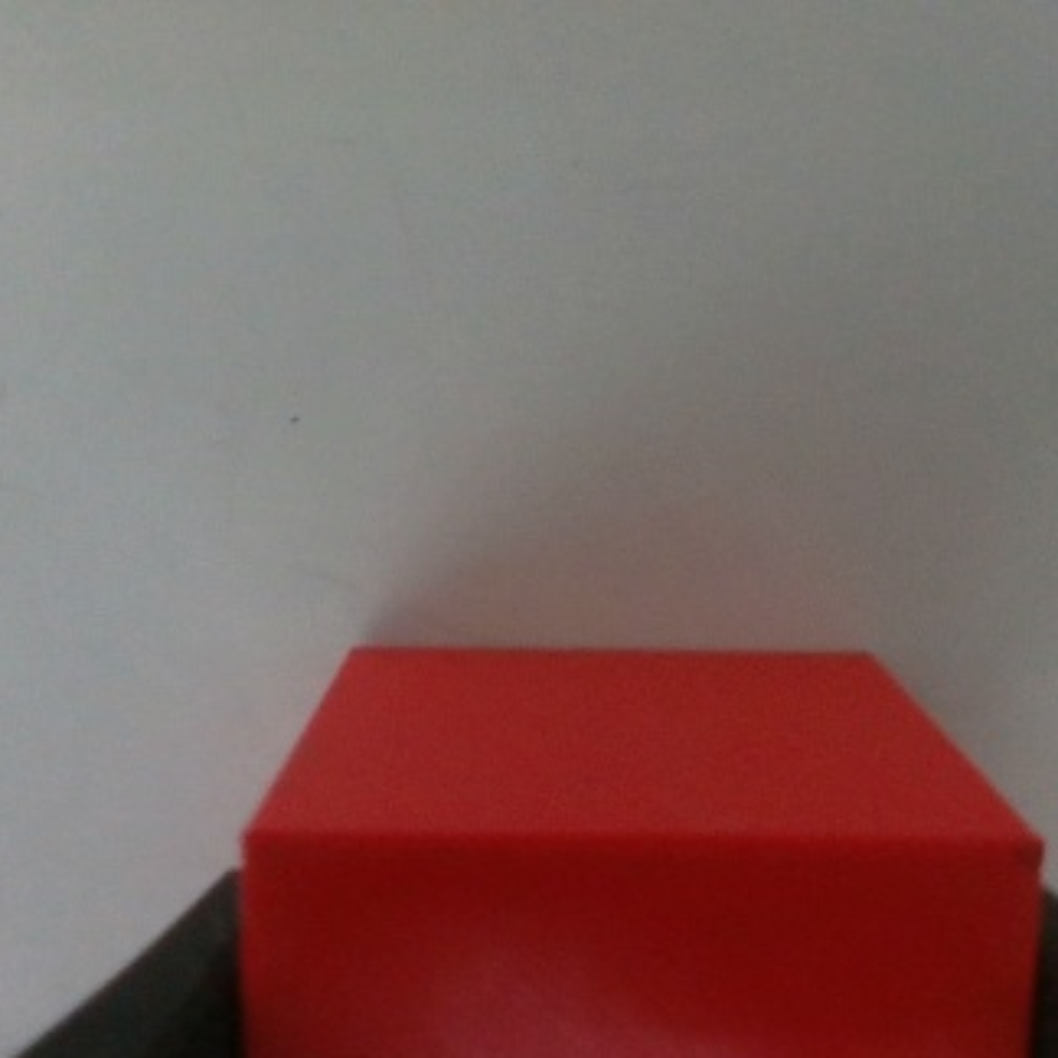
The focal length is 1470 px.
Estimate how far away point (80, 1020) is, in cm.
9.1
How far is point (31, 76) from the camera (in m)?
0.130
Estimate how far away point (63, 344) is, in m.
0.135
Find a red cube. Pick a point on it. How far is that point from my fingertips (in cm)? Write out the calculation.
Where the fingertips would meet: at (621, 978), depth ≈ 11.9 cm
Red cube: at (644, 876), depth ≈ 9.3 cm
Forward = object depth - fingertip depth = 9.3 - 11.9 = -2.6 cm
Right of the fingertips ≈ 0.0 cm
Down from the fingertips ≈ -1.3 cm
Straight-line distance = sqrt(forward^2 + right^2 + down^2) = sqrt((-2.6)^2 + 0.0^2 + (-1.3)^2) = 2.9 cm
